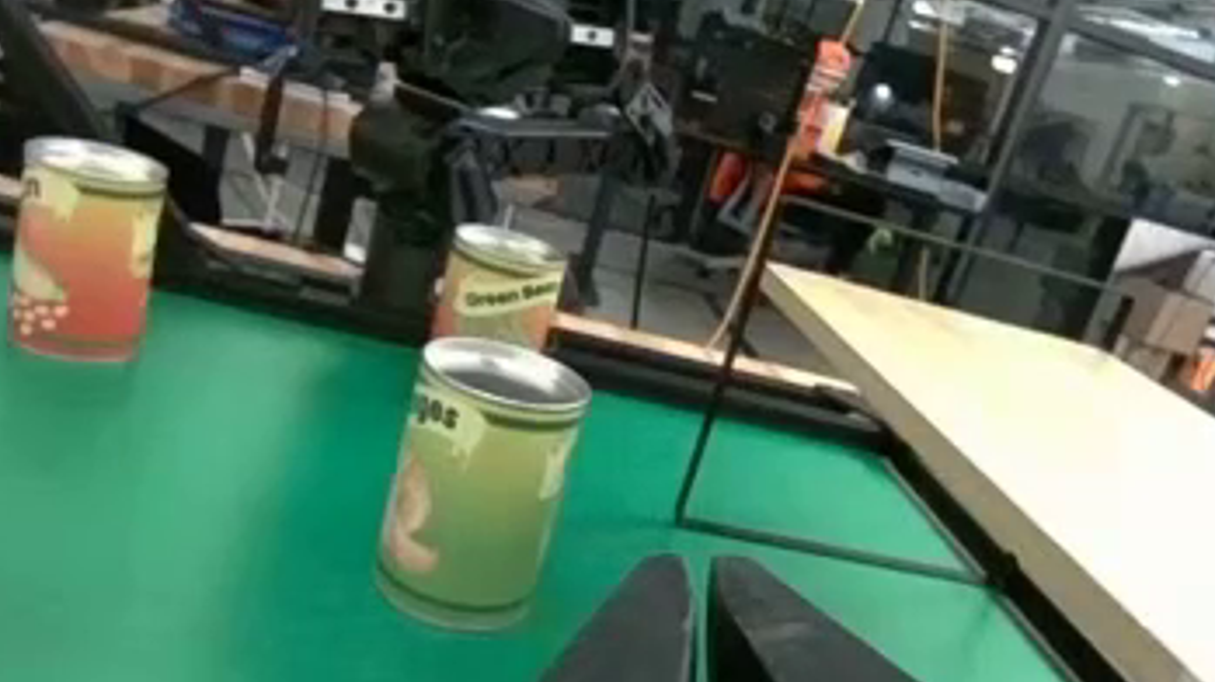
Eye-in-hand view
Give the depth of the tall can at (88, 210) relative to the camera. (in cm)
Approx. 53.7 centimetres

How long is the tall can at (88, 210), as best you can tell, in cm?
Approx. 10.5 centimetres

